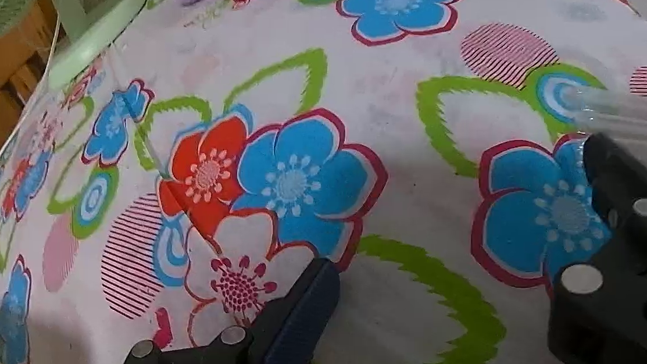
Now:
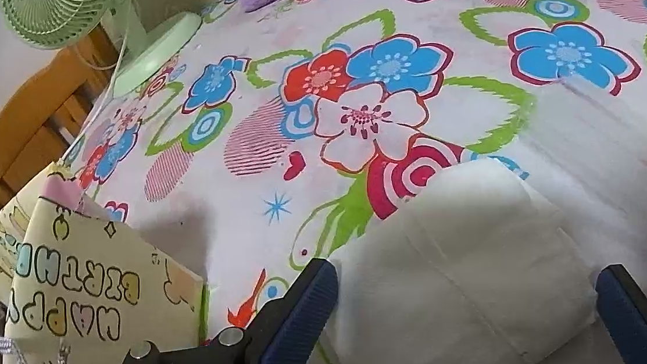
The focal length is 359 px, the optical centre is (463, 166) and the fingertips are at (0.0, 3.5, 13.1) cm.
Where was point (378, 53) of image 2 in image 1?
[283, 146]
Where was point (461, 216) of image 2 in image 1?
out of view
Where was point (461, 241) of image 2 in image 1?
out of view
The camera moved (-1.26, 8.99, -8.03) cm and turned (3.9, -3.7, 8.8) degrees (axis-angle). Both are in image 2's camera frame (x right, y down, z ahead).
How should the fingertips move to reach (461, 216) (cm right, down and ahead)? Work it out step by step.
Match in image 1: out of view, so can't triangulate
Estimated depth ≈ 12.3 cm
Right of the camera = (x - centre x) * depth / focal length = (461 - 463) * 12.3 / 359 = -0.1 cm
Down from the camera = (y - centre y) * depth / focal length = (216 - 166) * 12.3 / 359 = 1.7 cm
Offset = (right, down, depth) - fingertips = (-0.1, 1.7, 12.3) - (0.0, 3.5, 13.1) = (-0.1, -1.8, -0.8) cm
Would the fingertips close on that exact spot? no
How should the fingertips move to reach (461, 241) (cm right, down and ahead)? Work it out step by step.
Match in image 1: out of view, so can't triangulate
Estimated depth ≈ 11.8 cm
Right of the camera = (x - centre x) * depth / focal length = (461 - 463) * 11.8 / 359 = -0.1 cm
Down from the camera = (y - centre y) * depth / focal length = (241 - 166) * 11.8 / 359 = 2.5 cm
Offset = (right, down, depth) - fingertips = (-0.1, 2.5, 11.8) - (0.0, 3.5, 13.1) = (-0.1, -1.0, -1.3) cm
Would the fingertips close on that exact spot? maybe
